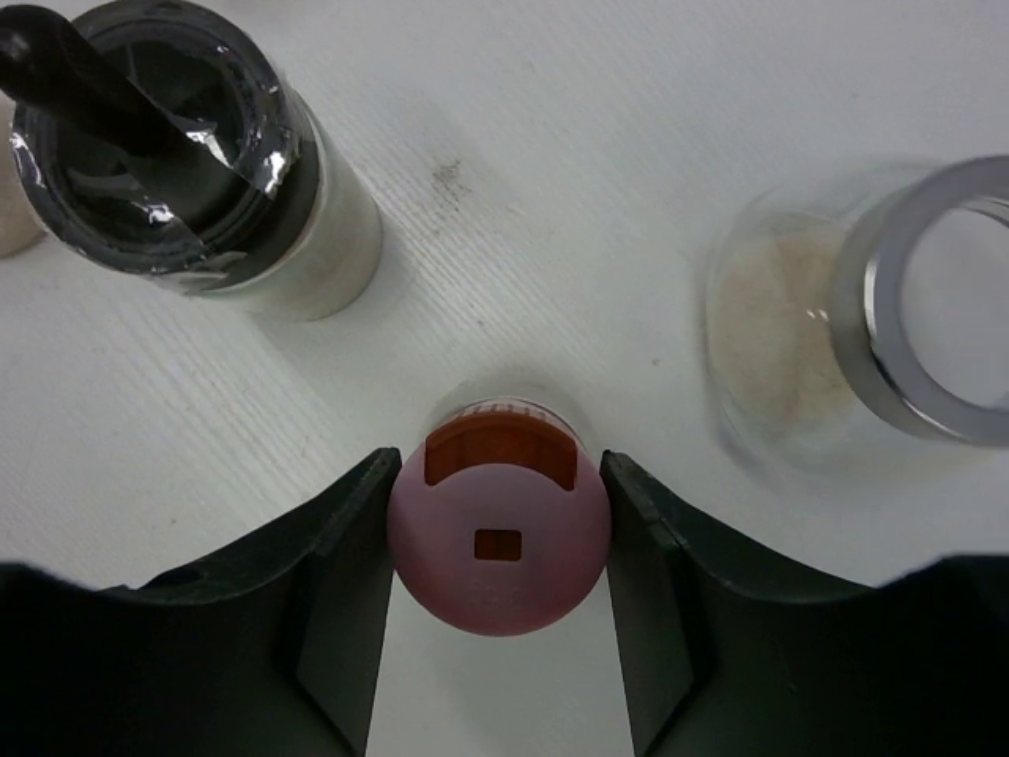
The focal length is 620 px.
(1) What's the z-distance of the pink-capped jar at (500, 552) from the camera? No need to be exact.
Solution: 121 millimetres
(2) Give me the width of the pink-capped jar at (500, 552), please. No need to be exact.
Solution: 45 millimetres
(3) What's the depth to the black-capped jar at (172, 144)? No need to be exact.
Solution: 130 millimetres
(4) Tell me the distance from the viewpoint to the silver-rimmed jar at (789, 339). No need to be exact.
Solution: 245 millimetres
